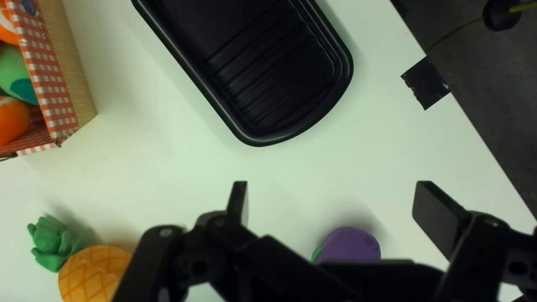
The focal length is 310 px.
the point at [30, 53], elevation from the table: 10.3 cm
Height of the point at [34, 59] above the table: 10.0 cm
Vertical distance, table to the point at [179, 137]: 0.0 cm
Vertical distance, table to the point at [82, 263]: 7.7 cm
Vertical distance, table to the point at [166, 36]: 1.7 cm
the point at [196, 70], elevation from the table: 1.8 cm
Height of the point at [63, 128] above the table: 9.3 cm
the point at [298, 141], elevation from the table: 0.0 cm
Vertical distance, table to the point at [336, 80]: 2.4 cm
